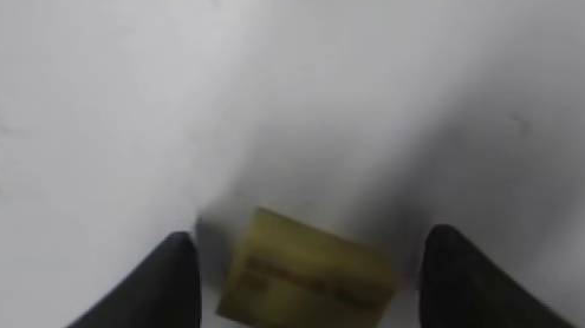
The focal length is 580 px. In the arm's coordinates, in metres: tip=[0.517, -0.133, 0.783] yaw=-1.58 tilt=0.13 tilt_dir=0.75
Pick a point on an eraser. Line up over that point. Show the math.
Eraser: at (306, 284)
Spot straight below the gripper: (312, 276)
Gap right in the picture ≈ -0.001 m
Gap up in the picture ≈ 0.005 m
Picture right, in the arm's axes = (cos(yaw), sin(yaw)) = (cos(-1.58), sin(-1.58)) = (-0.009, -1.000)
Picture up, in the arm's axes = (-sin(yaw), cos(yaw)) = (1.000, -0.009)
Move = gap right × picture right + gap up × picture up = -0.001 × (-0.009, -1.000) + 0.005 × (1.000, -0.009) = (0.005, 0.001) m
Target = tip + move = (0.517, -0.133) + (0.005, 0.001) = (0.522, -0.132) m
Length of the move = √(0.005² + 0.001²) = 0.005 m
Lined up to begin with (within 0.02 m)? 0.005 < 0.02, so yes
